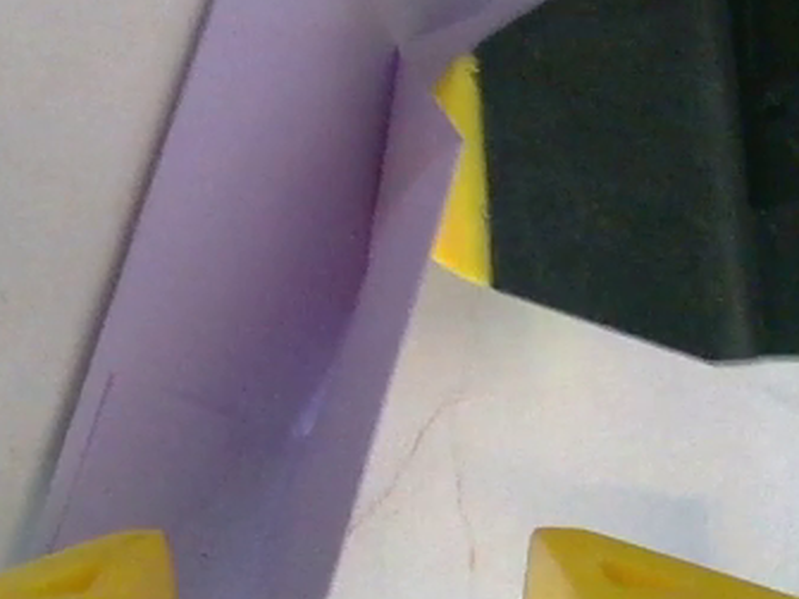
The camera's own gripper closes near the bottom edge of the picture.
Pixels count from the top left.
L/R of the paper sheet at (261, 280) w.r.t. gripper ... Left.
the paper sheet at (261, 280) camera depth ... 0.15 m.
